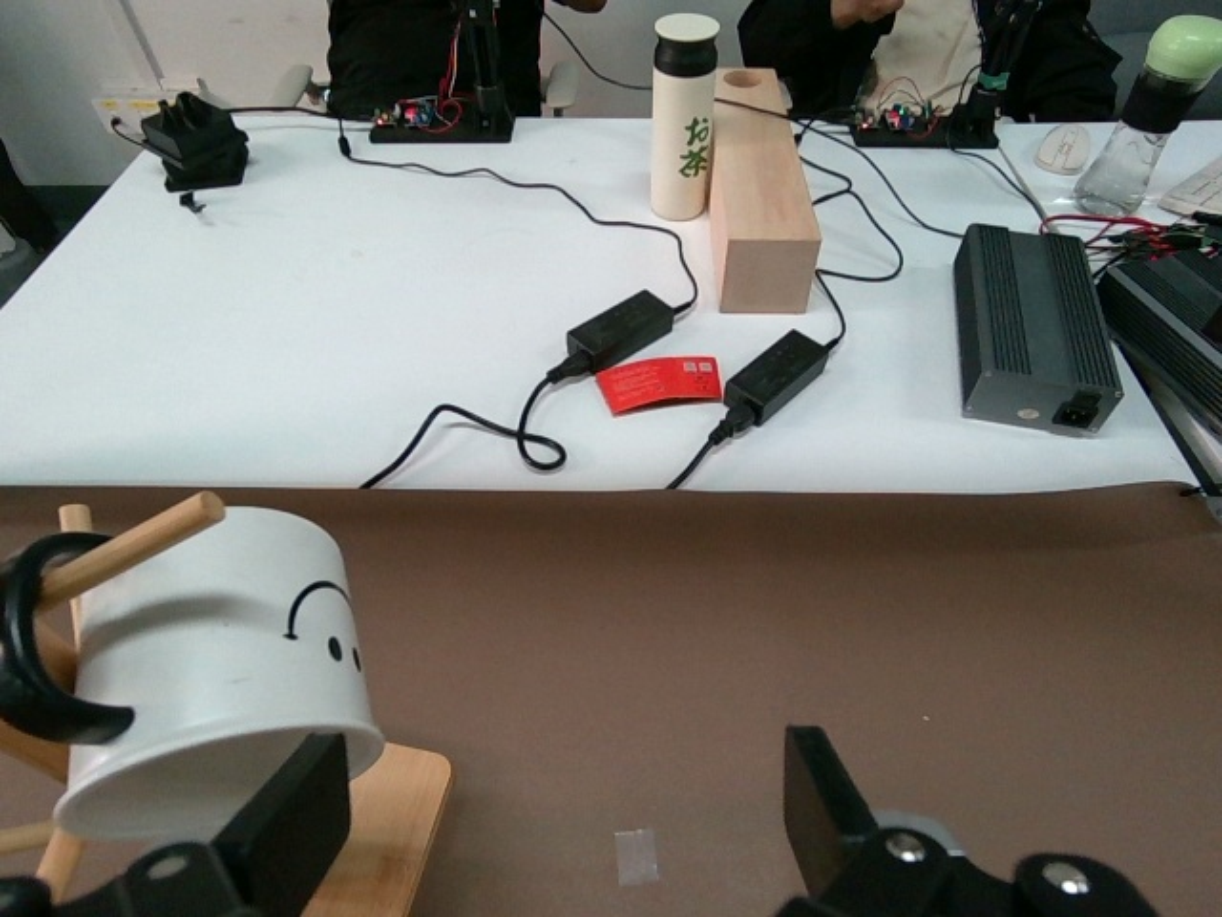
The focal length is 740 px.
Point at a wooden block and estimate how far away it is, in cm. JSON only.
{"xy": [764, 193], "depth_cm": 78.0}
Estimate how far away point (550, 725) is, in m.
0.506
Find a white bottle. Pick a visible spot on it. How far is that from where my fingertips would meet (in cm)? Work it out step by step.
Where the fingertips would meet: pixel (570, 746), depth ≈ 16.4 cm
White bottle: pixel (684, 115), depth ≈ 81.5 cm
Forward = object depth - fingertip depth = 81.5 - 16.4 = 65.1 cm
Right of the fingertips ≈ 8.5 cm
Down from the fingertips ≈ -45.1 cm
Distance = √(forward² + right² + down²) = √(65.1² + 8.5² + (-45.1)²) = 79.7 cm
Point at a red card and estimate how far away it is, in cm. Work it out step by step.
Location: (655, 383)
Edges: (602, 392), (719, 373)
Size in the image = √((719 - 602)² + (392 - 373)²) = 119 px
True size ≈ 11.6 cm
Distance from the camera = focal length × true size / size in the image = 740 × 11.6 / 119 = 72.1 cm
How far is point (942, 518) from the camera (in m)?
0.614
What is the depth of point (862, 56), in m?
1.395
